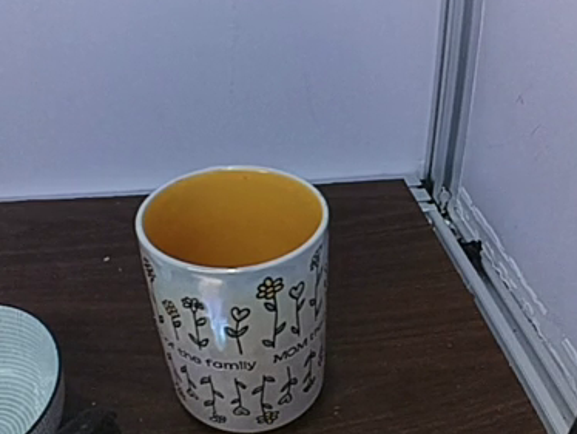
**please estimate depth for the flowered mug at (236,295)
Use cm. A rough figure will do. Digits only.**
21

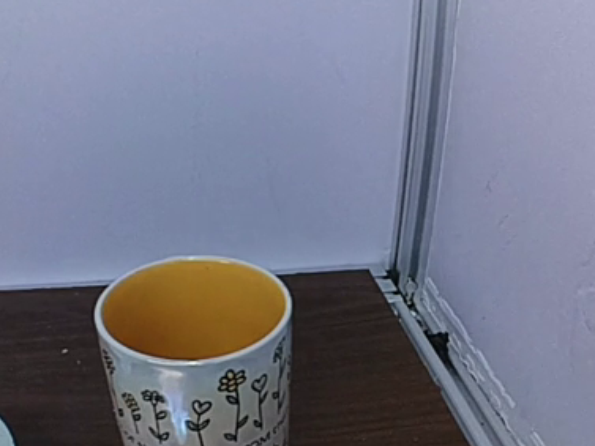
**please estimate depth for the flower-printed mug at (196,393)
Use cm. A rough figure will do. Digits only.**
20

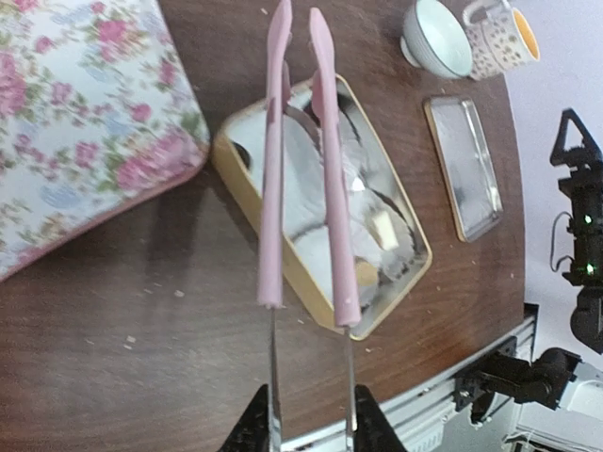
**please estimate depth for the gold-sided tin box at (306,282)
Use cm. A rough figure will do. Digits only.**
23

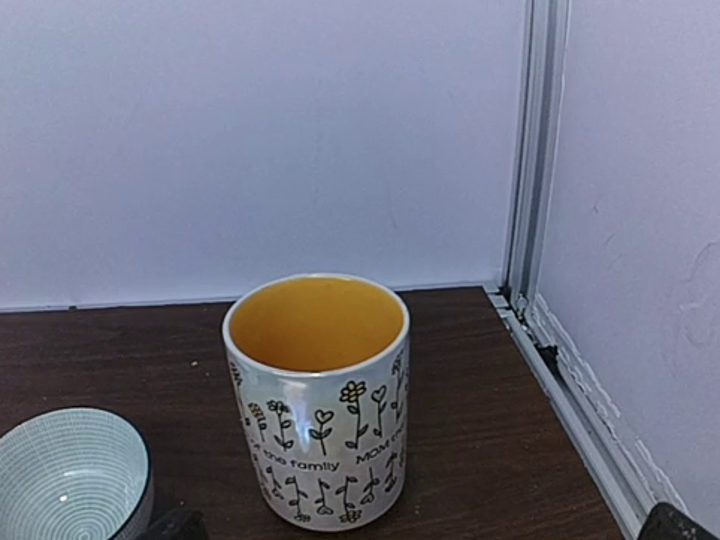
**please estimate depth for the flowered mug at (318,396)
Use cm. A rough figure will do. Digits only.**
20

